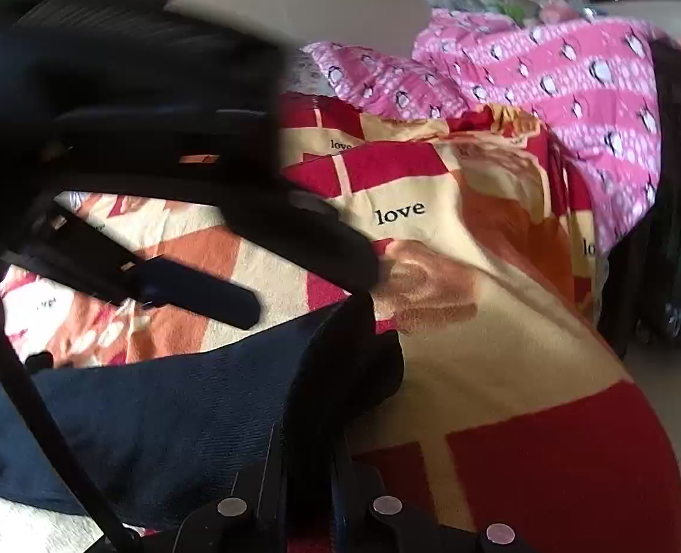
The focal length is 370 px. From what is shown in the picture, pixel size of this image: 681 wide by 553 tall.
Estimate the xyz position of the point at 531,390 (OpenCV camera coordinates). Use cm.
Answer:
(9.3, 4.9, 15.1)

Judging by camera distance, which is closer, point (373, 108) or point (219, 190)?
point (219, 190)

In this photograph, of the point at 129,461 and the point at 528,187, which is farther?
the point at 528,187

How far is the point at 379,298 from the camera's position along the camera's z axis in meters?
0.256

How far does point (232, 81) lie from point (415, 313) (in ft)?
0.642

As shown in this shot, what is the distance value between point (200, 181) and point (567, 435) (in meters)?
0.162

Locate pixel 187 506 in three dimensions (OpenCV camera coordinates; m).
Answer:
(-0.061, 0.092, 0.116)

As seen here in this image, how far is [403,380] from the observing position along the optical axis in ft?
0.586

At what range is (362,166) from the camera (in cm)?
45.1

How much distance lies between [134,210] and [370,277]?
2.905ft

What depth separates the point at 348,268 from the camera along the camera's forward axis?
105 millimetres

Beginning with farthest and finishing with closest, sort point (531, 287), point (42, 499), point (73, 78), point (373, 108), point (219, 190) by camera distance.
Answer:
point (373, 108) > point (531, 287) > point (42, 499) > point (219, 190) > point (73, 78)

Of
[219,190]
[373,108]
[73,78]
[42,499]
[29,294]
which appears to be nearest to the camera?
[73,78]

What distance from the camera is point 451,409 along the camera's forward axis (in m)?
0.154

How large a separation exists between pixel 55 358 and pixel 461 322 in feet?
1.272

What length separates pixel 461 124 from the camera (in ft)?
3.116

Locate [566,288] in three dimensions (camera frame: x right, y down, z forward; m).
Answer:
(0.305, 0.003, 0.424)

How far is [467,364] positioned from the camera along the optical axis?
17.8 centimetres

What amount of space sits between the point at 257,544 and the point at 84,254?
0.117 m

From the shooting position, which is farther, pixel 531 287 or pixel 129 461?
pixel 531 287

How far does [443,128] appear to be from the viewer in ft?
3.116

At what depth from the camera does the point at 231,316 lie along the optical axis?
0.155m

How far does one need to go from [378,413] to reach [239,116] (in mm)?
144
